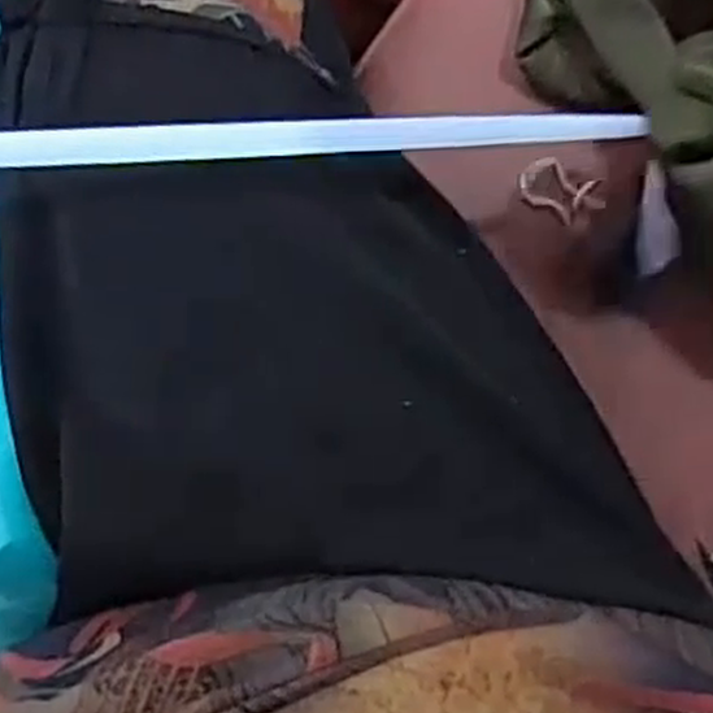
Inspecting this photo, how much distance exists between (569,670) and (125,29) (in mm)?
229

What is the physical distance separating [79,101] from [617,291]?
0.228 m

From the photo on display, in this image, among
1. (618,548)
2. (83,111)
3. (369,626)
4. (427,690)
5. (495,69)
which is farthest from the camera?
(495,69)

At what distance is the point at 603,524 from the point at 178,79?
0.680ft

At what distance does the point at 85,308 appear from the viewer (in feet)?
1.110

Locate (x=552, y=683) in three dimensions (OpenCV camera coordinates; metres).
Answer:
(0.045, 0.076, 0.245)

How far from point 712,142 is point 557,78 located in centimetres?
11.8

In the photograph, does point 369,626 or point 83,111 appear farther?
point 83,111

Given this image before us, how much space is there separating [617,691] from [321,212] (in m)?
0.168

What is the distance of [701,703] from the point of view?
0.801 feet

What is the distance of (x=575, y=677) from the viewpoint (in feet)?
0.802

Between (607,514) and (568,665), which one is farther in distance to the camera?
(607,514)

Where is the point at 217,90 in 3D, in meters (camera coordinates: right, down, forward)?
(-0.045, -0.085, 0.329)

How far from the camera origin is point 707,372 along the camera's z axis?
428 millimetres

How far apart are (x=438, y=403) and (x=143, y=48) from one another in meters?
0.146

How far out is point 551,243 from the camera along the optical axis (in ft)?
1.395

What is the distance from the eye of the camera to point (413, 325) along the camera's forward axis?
0.329 m

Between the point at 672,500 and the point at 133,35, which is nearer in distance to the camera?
the point at 133,35

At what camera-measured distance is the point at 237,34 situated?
334mm

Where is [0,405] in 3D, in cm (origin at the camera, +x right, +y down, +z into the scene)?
(-12.6, 1.7, 36.2)

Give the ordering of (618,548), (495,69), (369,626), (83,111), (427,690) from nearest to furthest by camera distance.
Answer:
1. (427,690)
2. (369,626)
3. (83,111)
4. (618,548)
5. (495,69)

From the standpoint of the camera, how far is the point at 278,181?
13.03 inches

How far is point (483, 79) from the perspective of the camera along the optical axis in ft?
1.396
